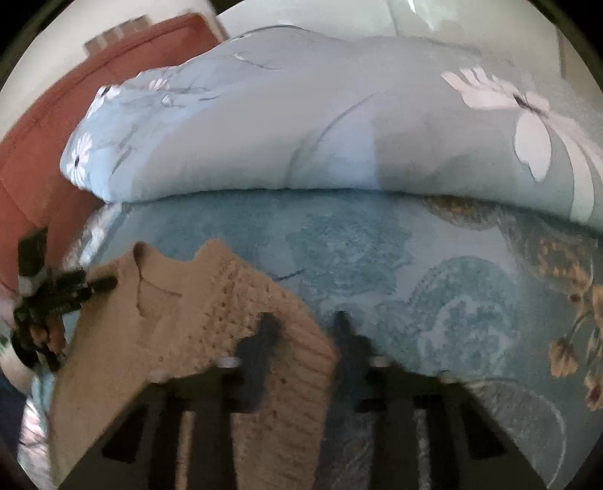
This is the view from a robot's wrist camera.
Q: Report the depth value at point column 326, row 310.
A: 12.0 centimeters
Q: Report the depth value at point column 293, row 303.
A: 12.5 centimeters
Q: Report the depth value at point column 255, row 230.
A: 17.6 centimeters
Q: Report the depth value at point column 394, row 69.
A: 14.2 centimeters
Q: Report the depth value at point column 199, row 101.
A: 41.8 centimeters
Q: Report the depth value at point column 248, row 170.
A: 18.6 centimeters
